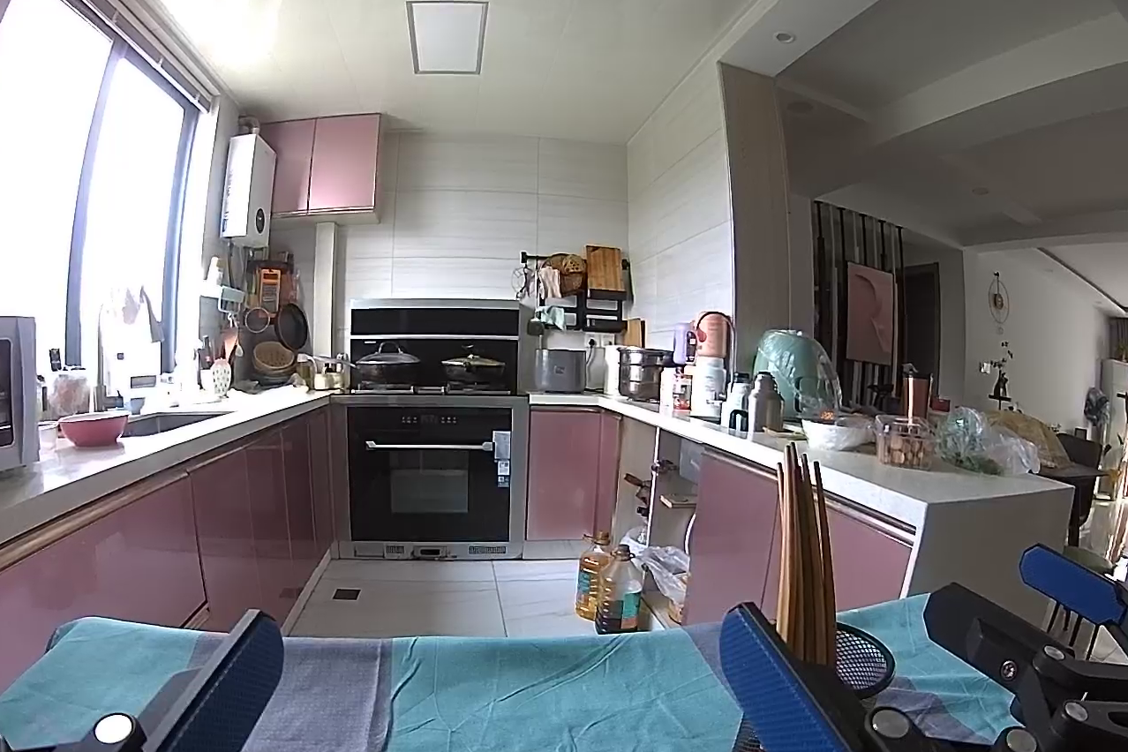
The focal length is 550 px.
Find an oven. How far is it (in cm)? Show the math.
Position in the image: (434, 478)
Endpoints: (342, 475), (525, 477)
Apparent size = sqrt((525 - 342)**2 + (477 - 475)**2) = 183 px
Physical size ~ 82.8 cm
Depth = focal length * physical size / apparent size = 550 * 82.8 / 183 = 248.9 cm
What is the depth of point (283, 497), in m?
1.695
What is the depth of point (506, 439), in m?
2.408
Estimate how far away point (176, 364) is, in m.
2.016
